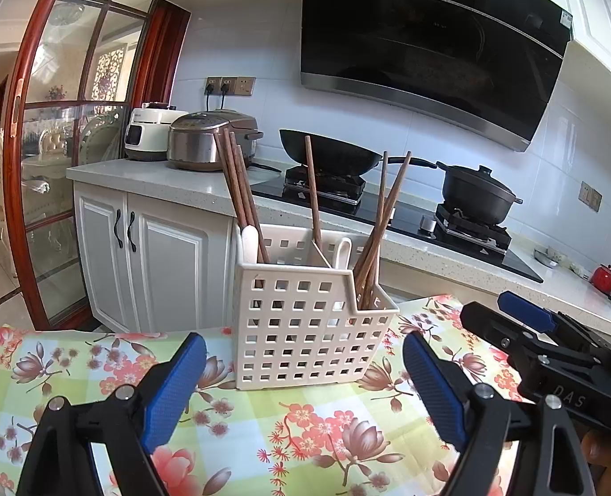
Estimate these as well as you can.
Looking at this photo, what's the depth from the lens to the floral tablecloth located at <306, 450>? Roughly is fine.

About 7 inches.

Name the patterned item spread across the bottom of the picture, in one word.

Tablecloth

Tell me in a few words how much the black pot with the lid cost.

Can't tell from the photo.

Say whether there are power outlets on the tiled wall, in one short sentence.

Yes, there are outlets on the wall.

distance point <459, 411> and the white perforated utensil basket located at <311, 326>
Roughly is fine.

About 7 inches.

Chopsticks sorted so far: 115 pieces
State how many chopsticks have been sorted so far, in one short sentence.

So far, 115 chopsticks have been sorted.

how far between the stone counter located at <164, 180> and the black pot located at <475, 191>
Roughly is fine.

About 32 inches.

